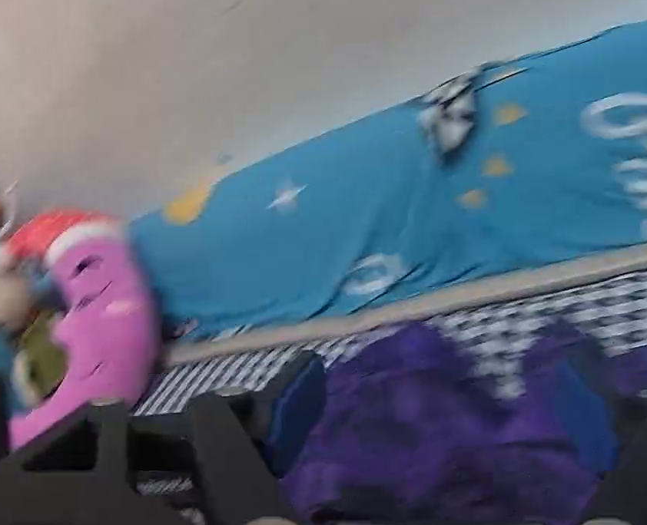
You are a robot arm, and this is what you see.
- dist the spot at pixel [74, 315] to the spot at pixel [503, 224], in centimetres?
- About 53.9cm.
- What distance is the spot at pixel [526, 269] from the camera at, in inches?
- It's 18.2in away.
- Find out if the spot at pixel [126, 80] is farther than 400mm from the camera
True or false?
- True.
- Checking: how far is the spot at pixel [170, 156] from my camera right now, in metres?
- 0.784m or so.
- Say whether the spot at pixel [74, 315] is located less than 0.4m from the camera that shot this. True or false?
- False.
